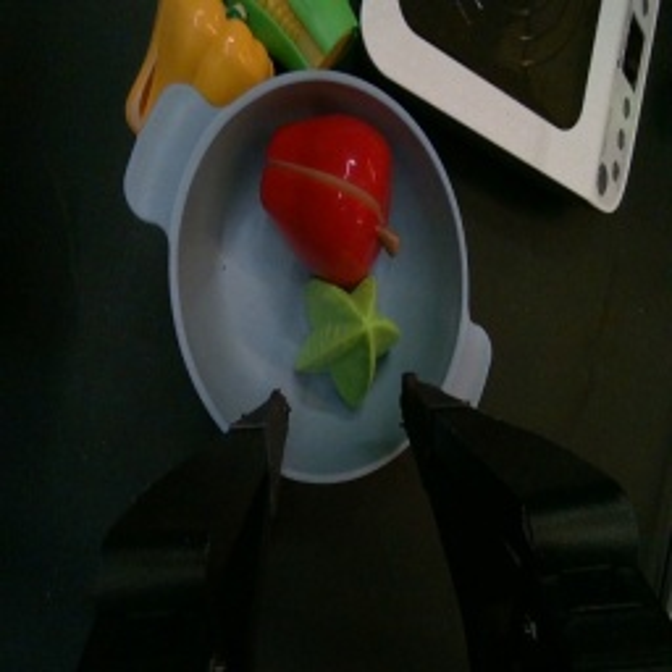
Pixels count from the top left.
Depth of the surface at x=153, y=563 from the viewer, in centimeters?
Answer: Roughly 6.9 cm.
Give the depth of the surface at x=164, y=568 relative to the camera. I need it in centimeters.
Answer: It's 6.9 cm away.
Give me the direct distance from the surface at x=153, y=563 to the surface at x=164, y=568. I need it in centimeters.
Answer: That's roughly 0.2 cm.
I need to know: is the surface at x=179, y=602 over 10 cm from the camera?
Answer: no
